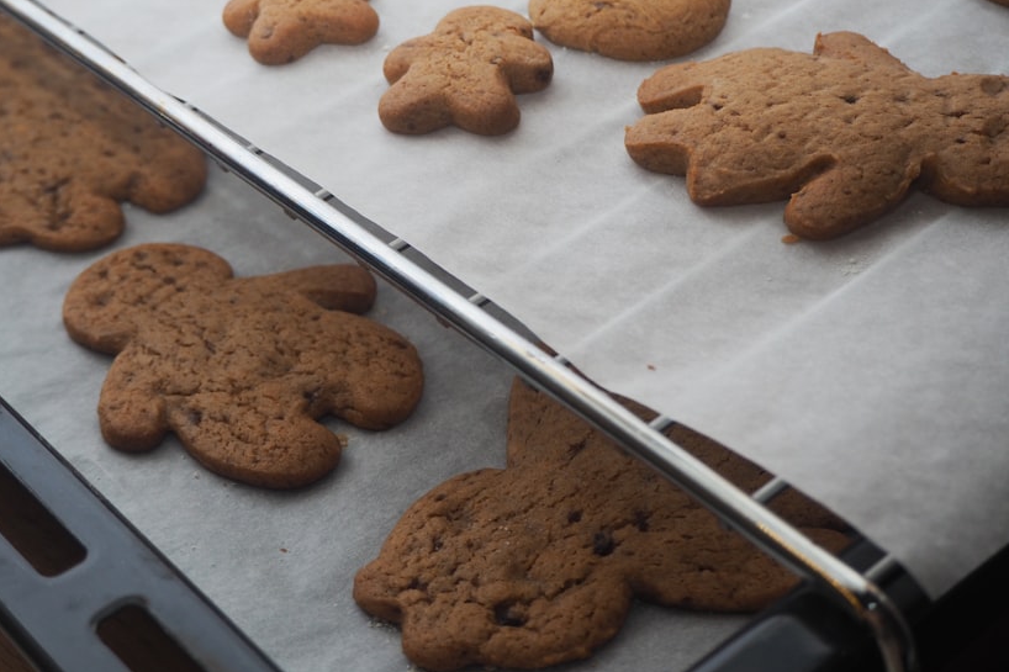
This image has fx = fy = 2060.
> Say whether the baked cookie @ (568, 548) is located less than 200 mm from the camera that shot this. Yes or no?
no
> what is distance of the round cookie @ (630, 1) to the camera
547 mm
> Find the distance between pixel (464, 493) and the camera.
474 mm
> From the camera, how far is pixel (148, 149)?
583 mm
